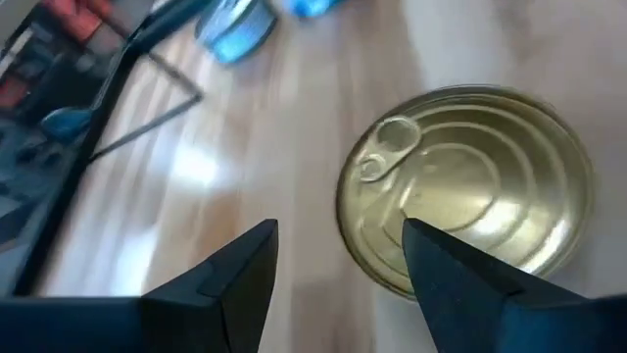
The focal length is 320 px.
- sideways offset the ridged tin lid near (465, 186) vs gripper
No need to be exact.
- Right 2 inches.
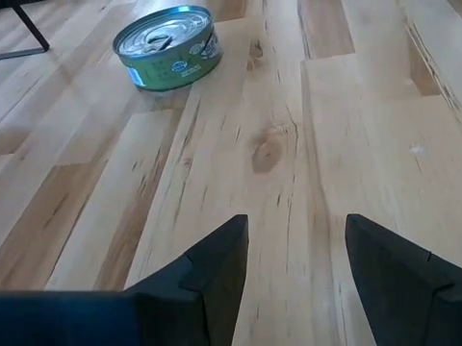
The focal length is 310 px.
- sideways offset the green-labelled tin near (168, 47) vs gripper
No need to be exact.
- Left 4 inches.
